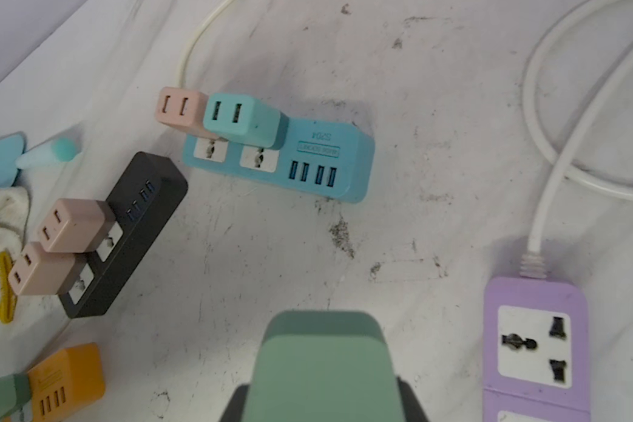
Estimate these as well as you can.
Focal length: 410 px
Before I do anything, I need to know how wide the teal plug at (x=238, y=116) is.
Roughly 2.9 centimetres

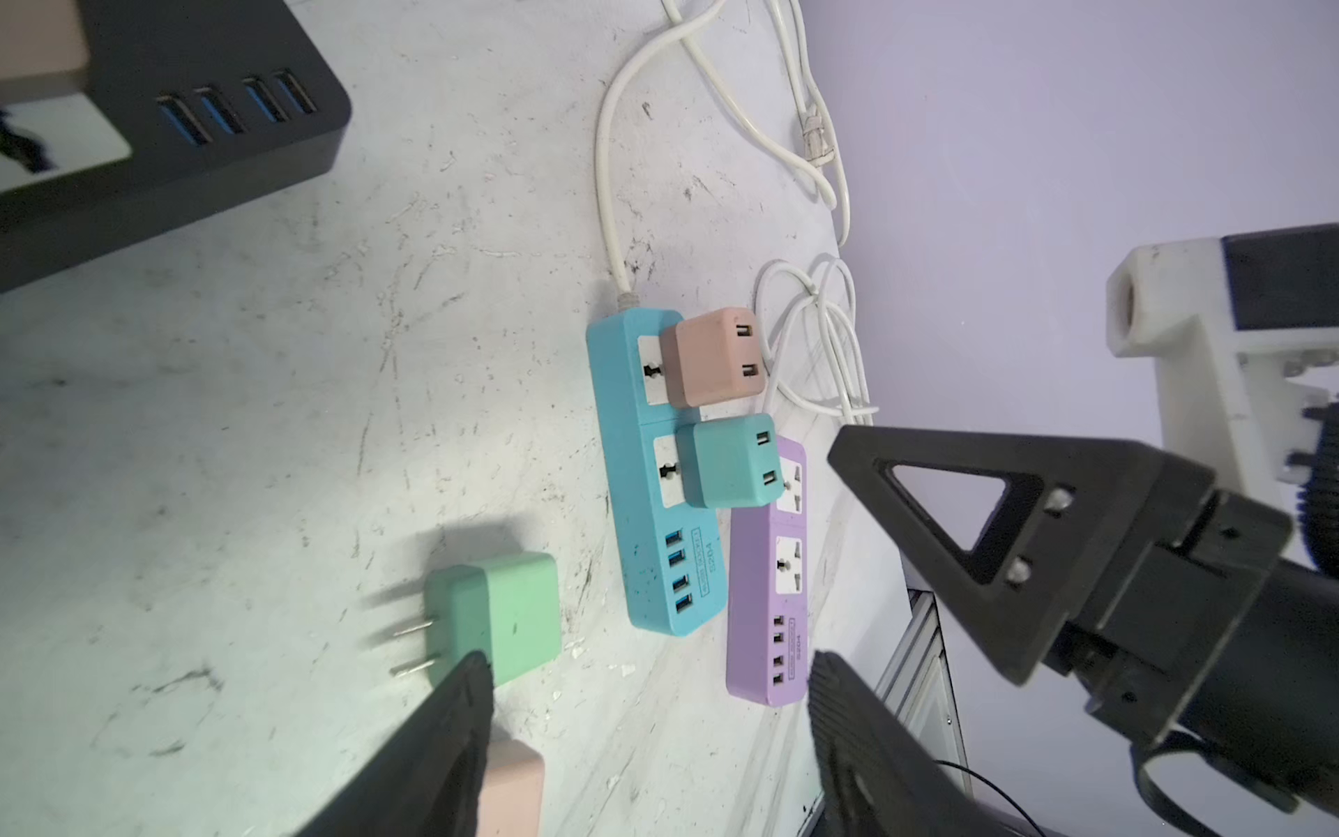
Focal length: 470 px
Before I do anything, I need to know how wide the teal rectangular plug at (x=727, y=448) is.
Roughly 5.1 centimetres

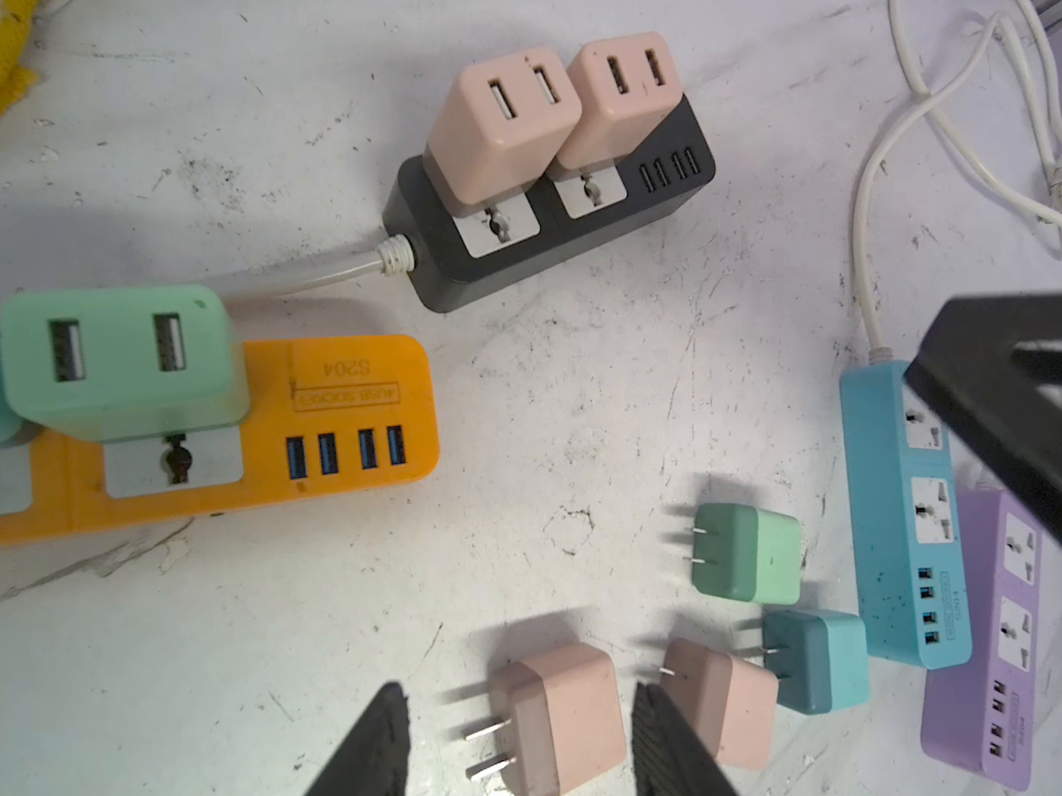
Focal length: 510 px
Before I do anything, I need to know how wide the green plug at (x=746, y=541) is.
Roughly 5.2 centimetres

